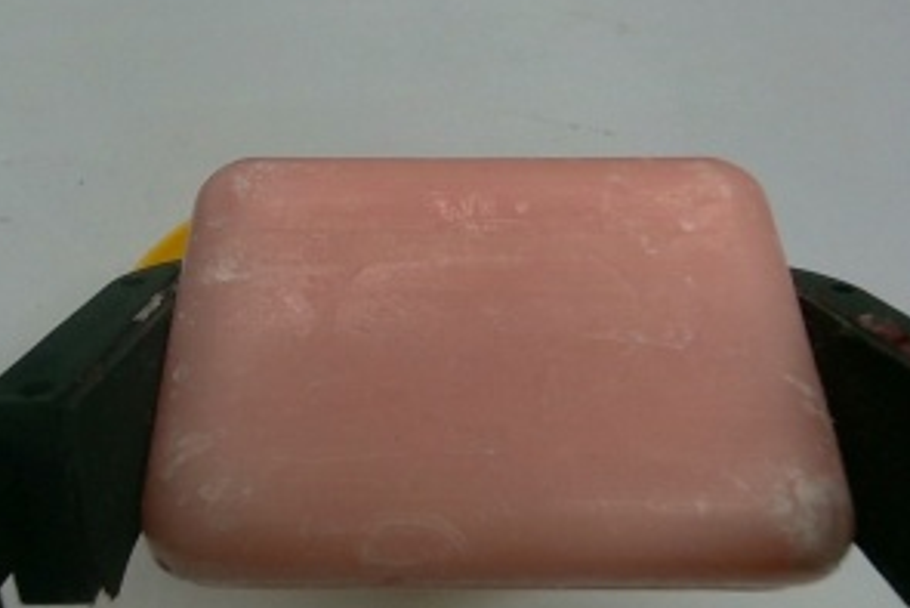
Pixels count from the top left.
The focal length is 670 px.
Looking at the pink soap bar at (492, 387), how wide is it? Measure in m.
0.049m

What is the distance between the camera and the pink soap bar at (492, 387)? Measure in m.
0.072m

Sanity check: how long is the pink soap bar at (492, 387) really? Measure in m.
0.072m

